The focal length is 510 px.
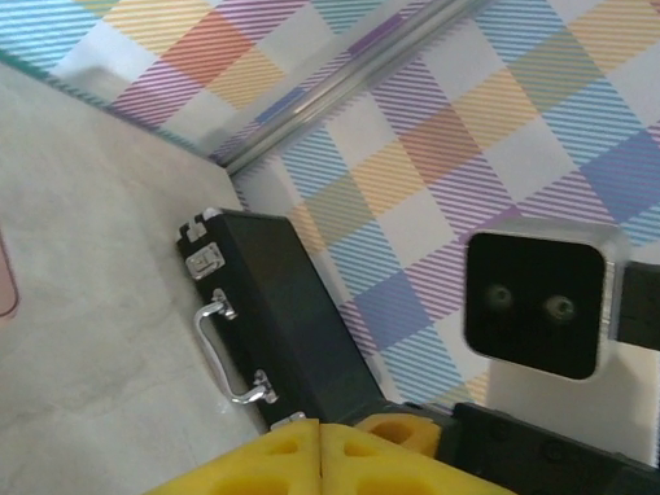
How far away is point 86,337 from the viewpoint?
0.383 m

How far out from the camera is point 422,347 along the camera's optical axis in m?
0.710

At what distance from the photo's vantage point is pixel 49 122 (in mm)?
485

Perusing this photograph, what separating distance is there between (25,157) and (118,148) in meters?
0.143

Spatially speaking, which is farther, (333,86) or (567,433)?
(333,86)

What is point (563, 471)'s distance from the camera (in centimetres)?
14.2

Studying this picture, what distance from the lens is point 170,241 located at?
55.9cm

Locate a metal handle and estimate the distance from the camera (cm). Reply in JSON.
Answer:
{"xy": [217, 355], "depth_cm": 50.2}

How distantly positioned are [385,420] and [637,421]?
0.232 ft

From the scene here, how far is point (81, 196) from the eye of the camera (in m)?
0.467

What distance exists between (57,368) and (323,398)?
10.29 inches

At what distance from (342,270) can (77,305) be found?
0.438 m

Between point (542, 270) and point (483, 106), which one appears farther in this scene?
point (483, 106)

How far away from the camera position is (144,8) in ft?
1.744

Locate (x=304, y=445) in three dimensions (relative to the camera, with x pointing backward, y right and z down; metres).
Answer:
(-0.080, -0.004, 0.031)

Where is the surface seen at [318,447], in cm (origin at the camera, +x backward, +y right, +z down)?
(-7.9, -0.2, 3.1)

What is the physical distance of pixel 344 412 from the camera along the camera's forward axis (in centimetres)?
54.5
